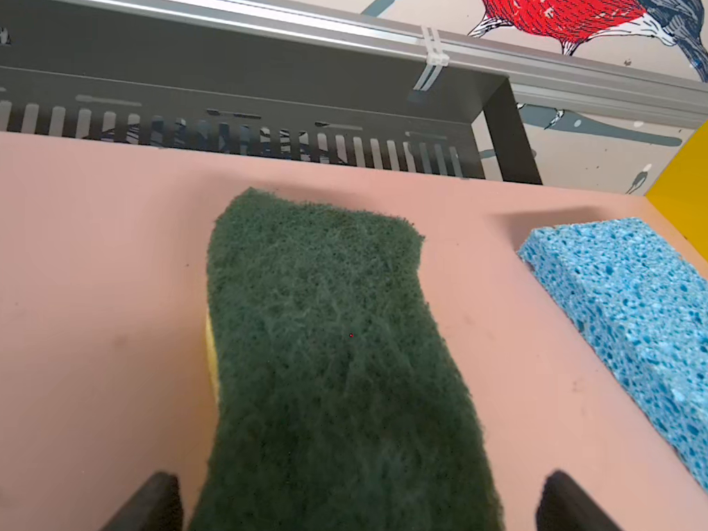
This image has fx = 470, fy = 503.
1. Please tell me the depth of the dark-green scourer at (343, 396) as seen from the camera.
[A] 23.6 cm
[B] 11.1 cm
B
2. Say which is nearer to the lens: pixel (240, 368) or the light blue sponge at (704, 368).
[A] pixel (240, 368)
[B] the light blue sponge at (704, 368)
A
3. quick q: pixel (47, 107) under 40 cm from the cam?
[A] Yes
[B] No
A
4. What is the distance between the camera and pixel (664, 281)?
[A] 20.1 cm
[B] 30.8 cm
A
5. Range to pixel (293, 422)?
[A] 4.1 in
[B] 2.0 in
A
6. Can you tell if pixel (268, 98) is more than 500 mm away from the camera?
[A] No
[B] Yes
A
